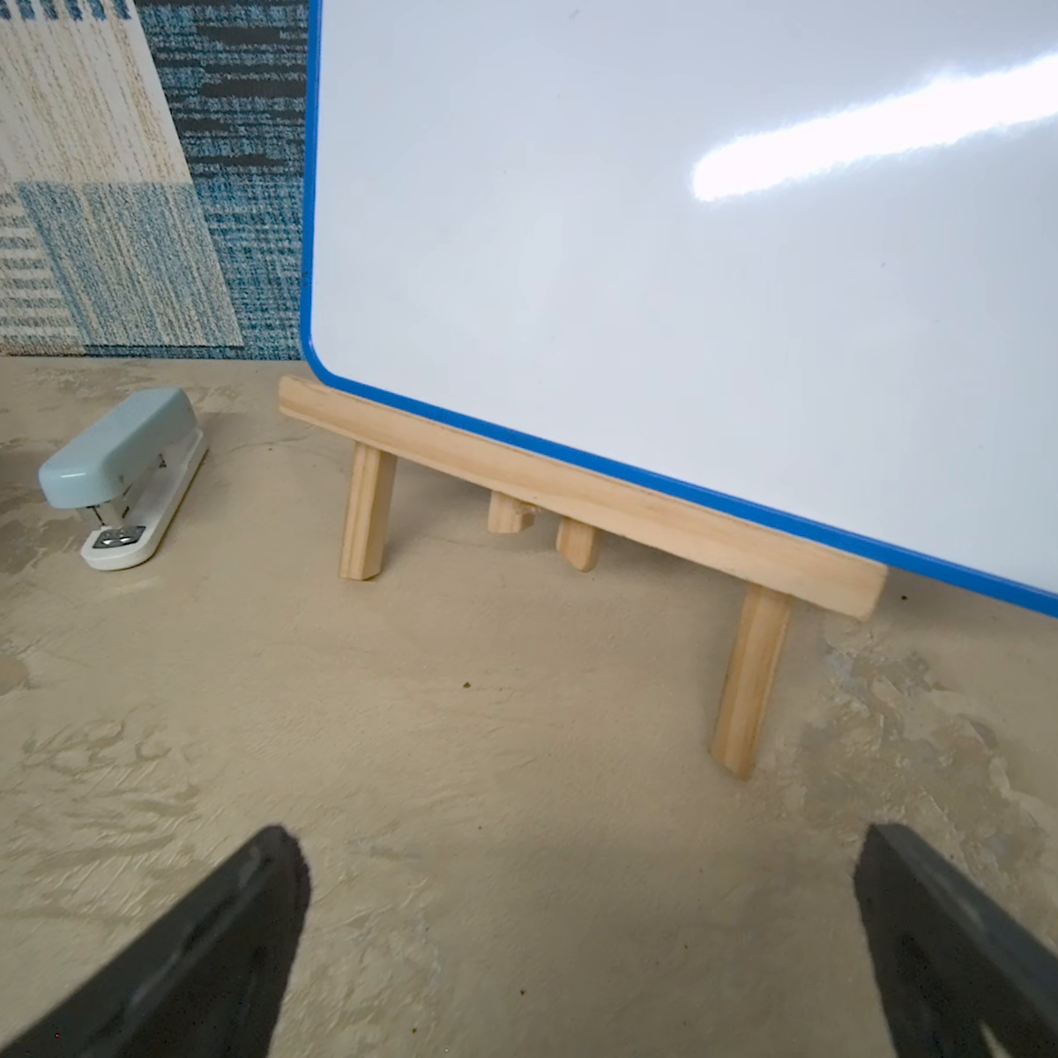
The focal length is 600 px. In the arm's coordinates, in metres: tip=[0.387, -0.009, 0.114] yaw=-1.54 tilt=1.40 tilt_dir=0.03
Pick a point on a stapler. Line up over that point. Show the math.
Stapler: pixel (123, 468)
Going straight down, the gripper lands: below the picture
Offset right in the picture ≈ -0.212 m
Offset up in the picture ≈ 0.187 m
Picture right, in the arm's axes = (cos(yaw), sin(yaw)) = (cos(-1.54), sin(-1.54)) = (0.031, -1.000)
Picture up, in the arm's axes = (-sin(yaw), cos(yaw)) = (1.000, 0.031)
Move = offset right × picture right + offset up × picture up = -0.212 × (0.031, -1.000) + 0.187 × (1.000, 0.031) = (0.180, 0.218) m
Target = tip + move = (0.387, -0.009) + (0.180, 0.218) = (0.567, 0.209) m
Length of the move = √(0.180² + 0.218²) = 0.283 m
Lined up to begin with (within 0.02 m)? 0.283 ≥ 0.02, so no
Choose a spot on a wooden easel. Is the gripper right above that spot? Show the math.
Wooden easel: pixel (787, 567)
Going straight down, the gripper lands: below the picture
Offset right in the picture ≈ 0.055 m
Offset up in the picture ≈ 0.078 m
Picture right, in the arm's axes = (cos(yaw), sin(yaw)) = (cos(-1.54), sin(-1.54)) = (0.031, -1.000)
Picture up, in the arm's axes = (-sin(yaw), cos(yaw)) = (1.000, 0.031)
Move = offset right × picture right + offset up × picture up = 0.055 × (0.031, -1.000) + 0.078 × (1.000, 0.031) = (0.080, -0.053) m
Target = tip + move = (0.387, -0.009) + (0.080, -0.053) = (0.467, -0.062) m
Length of the move = √(0.080² + (-0.053)²) = 0.096 m
Lined up (within 0.02 m)? 0.096 ≥ 0.02, so no
